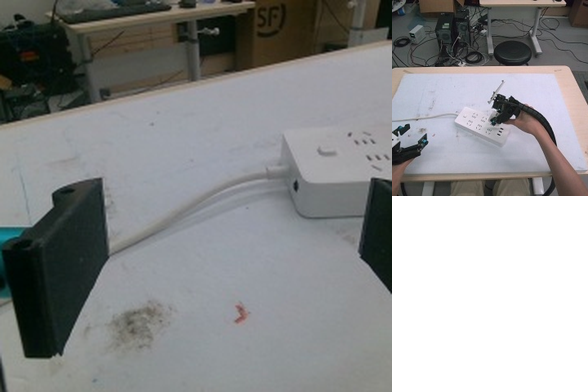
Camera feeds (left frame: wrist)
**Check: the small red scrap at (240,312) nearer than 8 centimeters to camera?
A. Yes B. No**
B

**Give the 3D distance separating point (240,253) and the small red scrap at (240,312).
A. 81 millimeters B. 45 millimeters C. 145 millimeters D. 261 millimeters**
B

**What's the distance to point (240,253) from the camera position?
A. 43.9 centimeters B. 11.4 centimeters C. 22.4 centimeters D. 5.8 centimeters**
C

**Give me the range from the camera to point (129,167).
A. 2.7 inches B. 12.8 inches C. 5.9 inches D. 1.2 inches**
B

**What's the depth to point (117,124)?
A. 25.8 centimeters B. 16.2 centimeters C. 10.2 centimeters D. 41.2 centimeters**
D

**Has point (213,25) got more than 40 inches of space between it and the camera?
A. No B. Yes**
B

